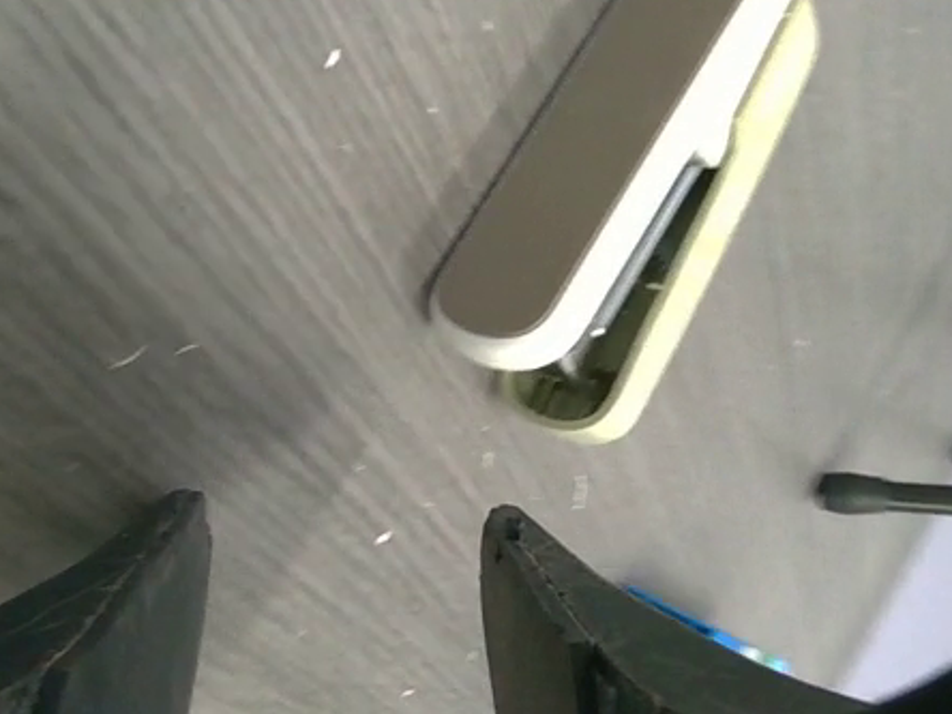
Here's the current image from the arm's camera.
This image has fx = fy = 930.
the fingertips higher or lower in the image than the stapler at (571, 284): lower
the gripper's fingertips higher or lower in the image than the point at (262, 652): higher
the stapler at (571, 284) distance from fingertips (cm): 6
